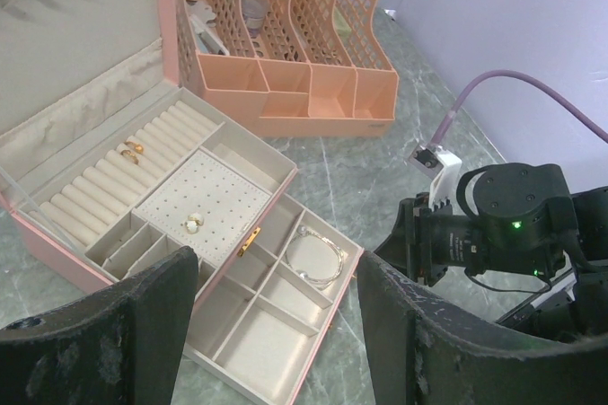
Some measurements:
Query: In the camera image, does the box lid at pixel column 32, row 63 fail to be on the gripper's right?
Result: yes
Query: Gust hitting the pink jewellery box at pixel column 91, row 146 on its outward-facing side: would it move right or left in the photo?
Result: right
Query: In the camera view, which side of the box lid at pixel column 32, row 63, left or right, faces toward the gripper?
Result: right
